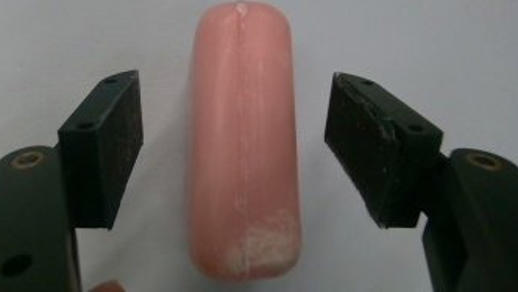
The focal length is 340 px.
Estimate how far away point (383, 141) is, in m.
0.078
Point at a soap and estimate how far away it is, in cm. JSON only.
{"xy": [242, 178], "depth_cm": 8.3}
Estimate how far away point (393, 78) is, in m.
0.154
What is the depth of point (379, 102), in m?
0.086
